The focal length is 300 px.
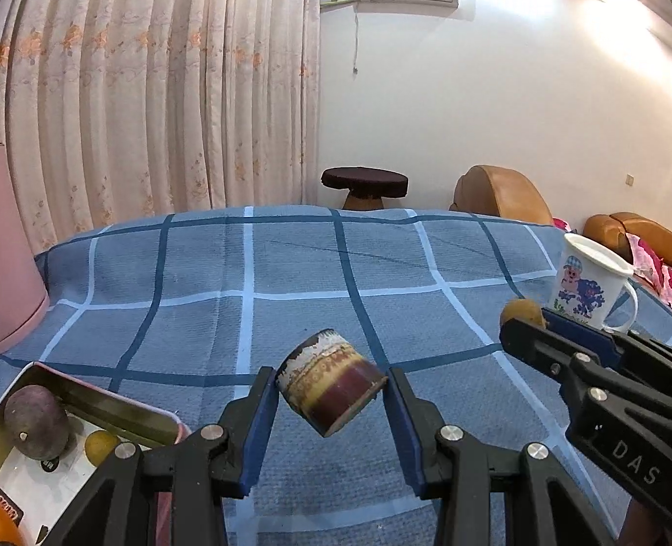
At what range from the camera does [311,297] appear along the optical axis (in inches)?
11.61

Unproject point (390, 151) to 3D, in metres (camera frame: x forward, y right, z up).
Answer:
(2.361, 0.460, 1.025)

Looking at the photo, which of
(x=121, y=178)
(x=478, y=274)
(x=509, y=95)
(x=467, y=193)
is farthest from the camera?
(x=509, y=95)

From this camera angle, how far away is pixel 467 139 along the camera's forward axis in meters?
2.13

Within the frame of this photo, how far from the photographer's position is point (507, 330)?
128mm

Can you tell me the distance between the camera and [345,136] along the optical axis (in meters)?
2.38

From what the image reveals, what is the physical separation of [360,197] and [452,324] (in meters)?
1.88

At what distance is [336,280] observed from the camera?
31.7 cm

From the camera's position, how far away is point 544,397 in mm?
183

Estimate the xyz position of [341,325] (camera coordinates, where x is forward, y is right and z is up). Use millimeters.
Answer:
(262, 5, -46)

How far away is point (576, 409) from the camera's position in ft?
0.23

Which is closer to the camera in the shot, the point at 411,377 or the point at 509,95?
the point at 411,377

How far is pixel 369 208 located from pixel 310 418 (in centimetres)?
207.9

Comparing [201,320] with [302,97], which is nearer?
[201,320]

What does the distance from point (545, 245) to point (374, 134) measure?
7.333ft

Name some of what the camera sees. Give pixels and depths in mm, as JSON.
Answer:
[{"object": "tilted brown-and-cream cup", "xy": [329, 387], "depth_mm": 95}]

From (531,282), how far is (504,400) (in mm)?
228

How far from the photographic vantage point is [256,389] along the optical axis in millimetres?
98
